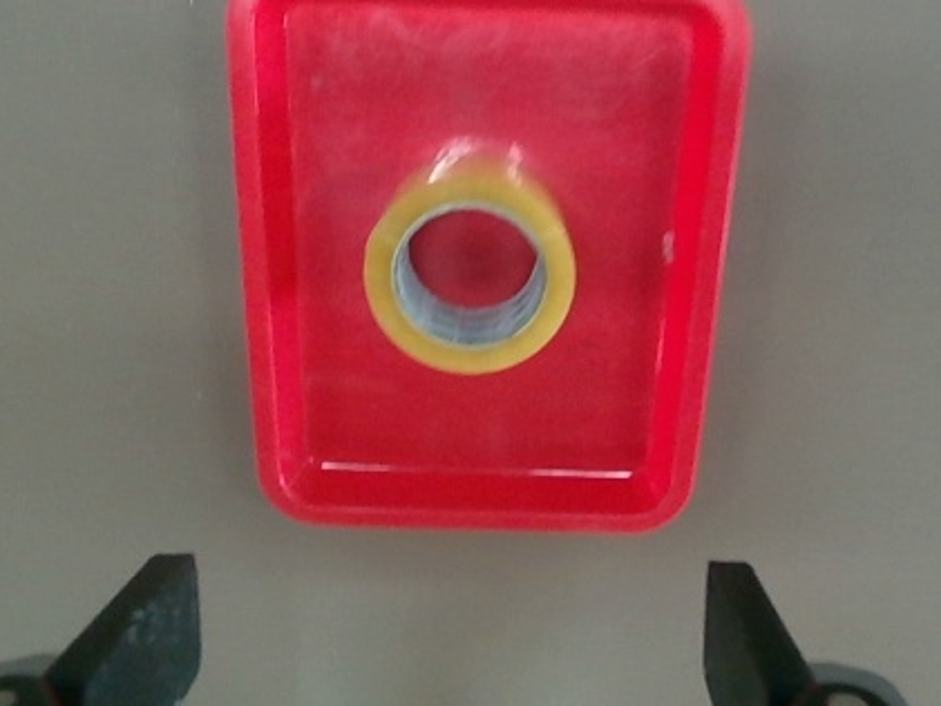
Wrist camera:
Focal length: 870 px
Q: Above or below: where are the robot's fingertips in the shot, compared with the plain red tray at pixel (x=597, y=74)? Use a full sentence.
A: The robot's fingertips appear below the plain red tray at pixel (x=597, y=74) in the shot.
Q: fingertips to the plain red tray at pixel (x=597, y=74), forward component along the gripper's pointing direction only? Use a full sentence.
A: Along where the gripper points, the separation between its tips and the plain red tray at pixel (x=597, y=74) is 32.4 cm.
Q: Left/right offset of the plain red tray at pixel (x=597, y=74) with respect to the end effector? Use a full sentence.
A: Measured sideways from the fingers, the position of the plain red tray at pixel (x=597, y=74) is 5.8 cm to the right.
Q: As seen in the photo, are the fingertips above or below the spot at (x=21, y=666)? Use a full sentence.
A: The fingertips appear above the spot at (x=21, y=666) in the photo.
